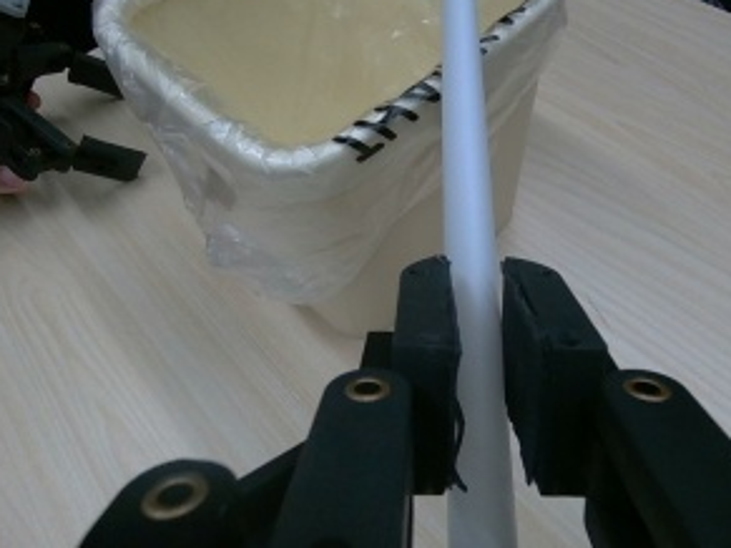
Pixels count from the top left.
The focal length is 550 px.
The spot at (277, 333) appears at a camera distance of 0.317 metres.
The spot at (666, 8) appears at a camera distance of 0.423 metres.
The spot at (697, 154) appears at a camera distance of 0.340 metres.
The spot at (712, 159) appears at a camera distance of 0.335 metres.
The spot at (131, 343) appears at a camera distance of 0.328 metres.
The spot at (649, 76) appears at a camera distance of 0.384 metres.
